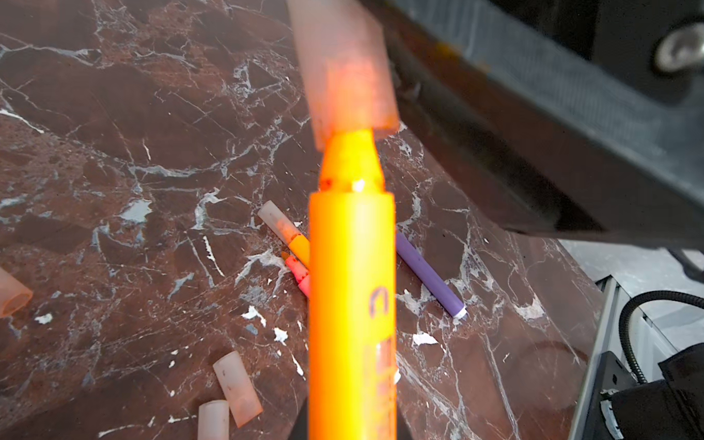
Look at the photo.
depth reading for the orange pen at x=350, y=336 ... 2.3 inches
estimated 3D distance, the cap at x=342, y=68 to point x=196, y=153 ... 10.3 inches
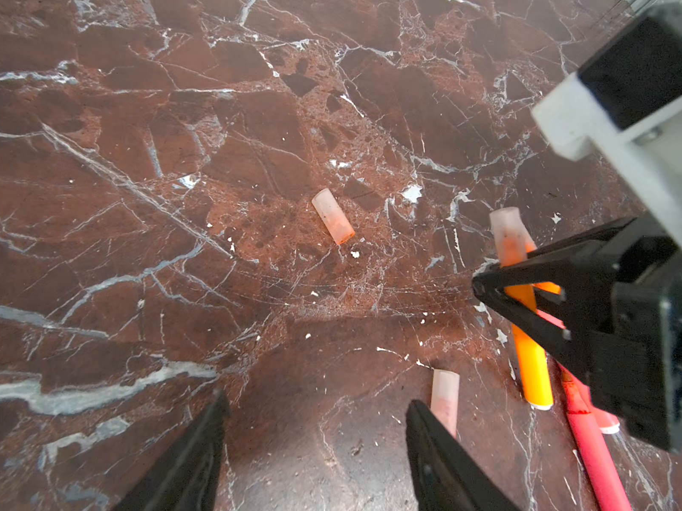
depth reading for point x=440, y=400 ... 7.4 inches
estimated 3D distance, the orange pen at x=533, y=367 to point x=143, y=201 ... 10.9 inches
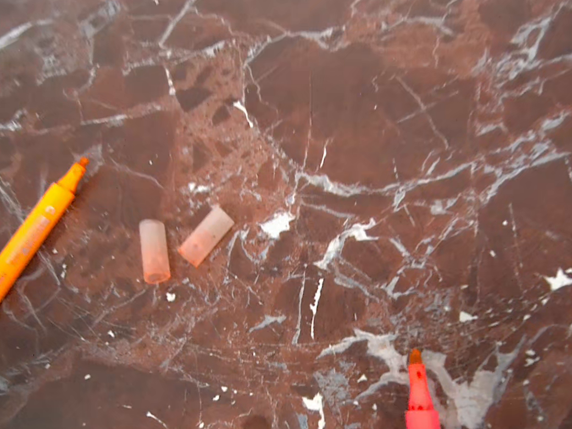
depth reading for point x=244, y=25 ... 12.6 inches
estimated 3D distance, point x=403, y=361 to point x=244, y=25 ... 10.7 inches
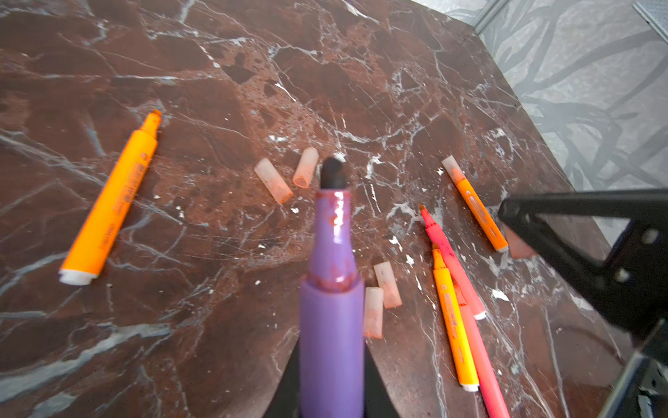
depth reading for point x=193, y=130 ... 7.8 inches
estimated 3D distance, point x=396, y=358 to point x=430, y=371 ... 1.4 inches
